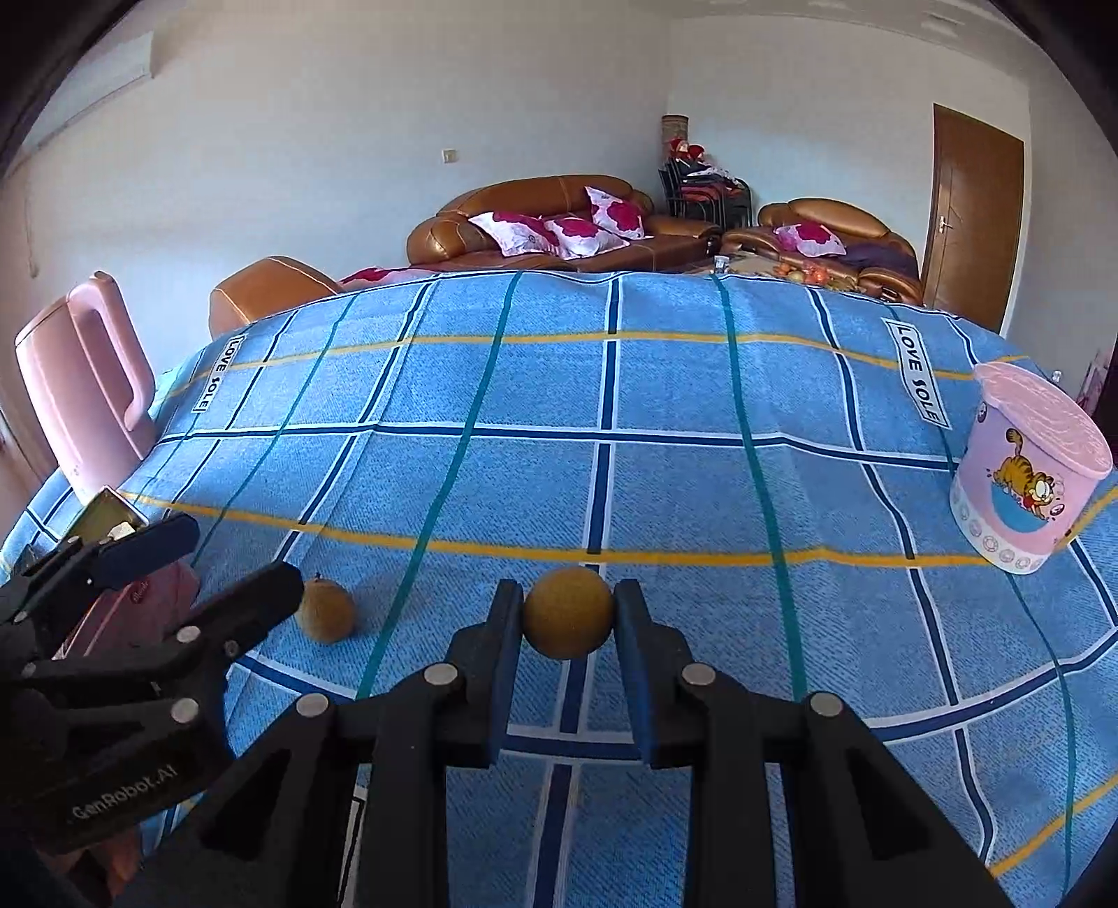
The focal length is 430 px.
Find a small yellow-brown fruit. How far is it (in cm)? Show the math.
Location: (568, 606)
Endpoints: (564, 567), (571, 658)
Apparent size = √((571 − 564)² + (658 − 567)²) = 91 px
Real size ≈ 2.5 cm
Distance = focal length × real size ÷ apparent size = 430 × 2.5 ÷ 91 = 11.8 cm
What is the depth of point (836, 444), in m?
0.213
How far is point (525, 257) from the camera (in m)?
1.811
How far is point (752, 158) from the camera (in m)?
2.748
